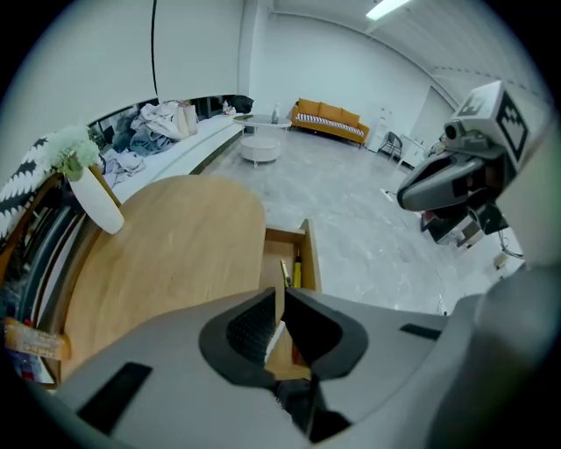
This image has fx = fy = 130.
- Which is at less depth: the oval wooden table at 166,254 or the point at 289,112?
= oval wooden table at 166,254
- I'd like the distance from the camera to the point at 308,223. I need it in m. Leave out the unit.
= 0.380
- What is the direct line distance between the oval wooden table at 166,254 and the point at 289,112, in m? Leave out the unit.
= 3.575
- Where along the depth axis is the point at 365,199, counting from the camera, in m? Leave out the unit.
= 1.254
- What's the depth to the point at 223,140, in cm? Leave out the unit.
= 143.8
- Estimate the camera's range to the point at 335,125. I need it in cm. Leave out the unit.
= 225.8
